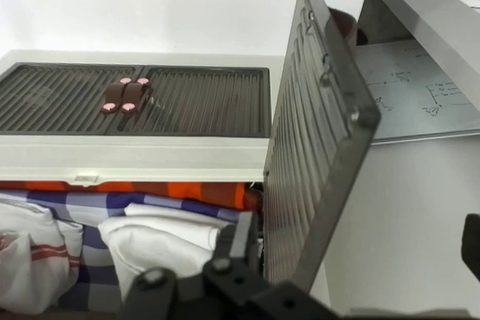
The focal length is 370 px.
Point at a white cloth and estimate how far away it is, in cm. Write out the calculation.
Pixel: (20, 246)
Opposite edges: (12, 311), (23, 202)
Apparent span = √((23 - 12)² + (311 - 202)²) = 110 px
Actual span ≈ 12.3 cm
Depth = focal length · actual span / apparent span = 370 · 12.3 / 110 = 41.4 cm
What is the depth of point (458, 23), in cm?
82.8
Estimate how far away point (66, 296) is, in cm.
51.0
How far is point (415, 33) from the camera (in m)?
0.863
